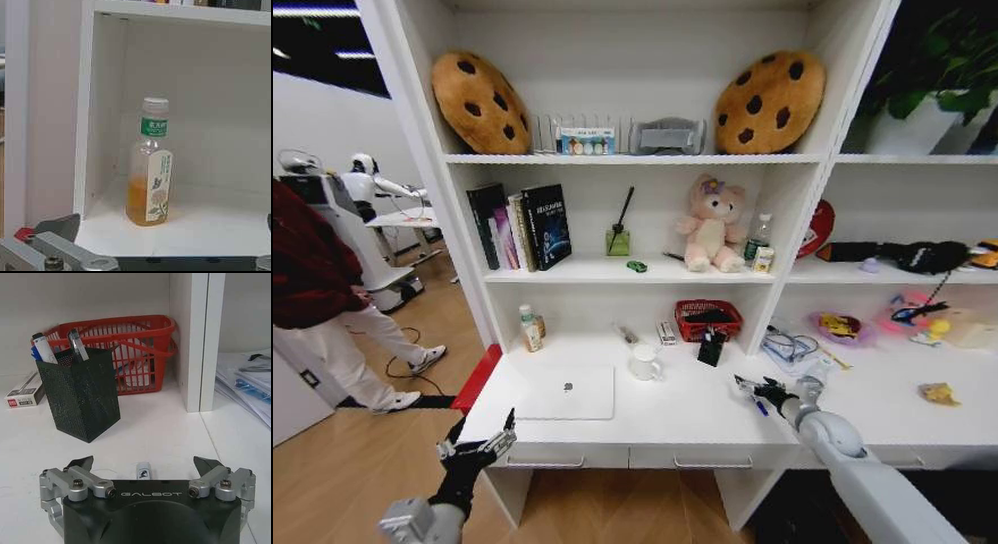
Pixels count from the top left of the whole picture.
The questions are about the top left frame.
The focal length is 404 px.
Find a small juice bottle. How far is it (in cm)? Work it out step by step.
Location: (150, 164)
Edges: (145, 225), (157, 98)
Size in pixels = √((157 − 145)² + (225 − 98)²) = 128 px
Actual size ≈ 20.6 cm
Distance from the camera = focal length × actual size / size in pixels = 404 × 20.6 / 128 = 65.0 cm
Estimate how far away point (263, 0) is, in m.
0.766
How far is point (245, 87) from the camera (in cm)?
80.7
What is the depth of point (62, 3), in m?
0.833
